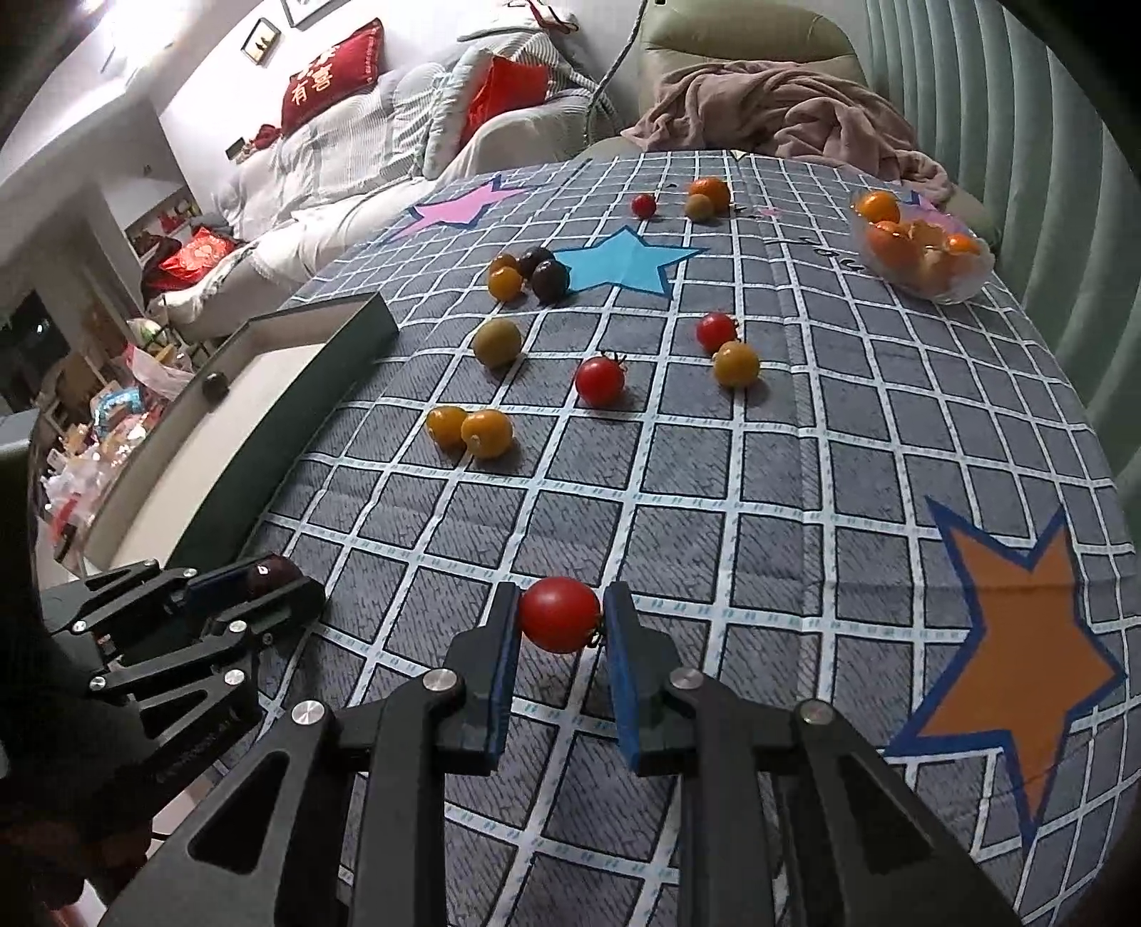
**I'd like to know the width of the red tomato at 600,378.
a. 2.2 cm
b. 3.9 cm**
a

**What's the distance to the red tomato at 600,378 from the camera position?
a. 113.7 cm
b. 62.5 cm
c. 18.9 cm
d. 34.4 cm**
c

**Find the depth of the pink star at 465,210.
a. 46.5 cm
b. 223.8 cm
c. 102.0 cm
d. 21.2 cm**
a

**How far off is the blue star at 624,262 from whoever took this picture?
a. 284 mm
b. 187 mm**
a

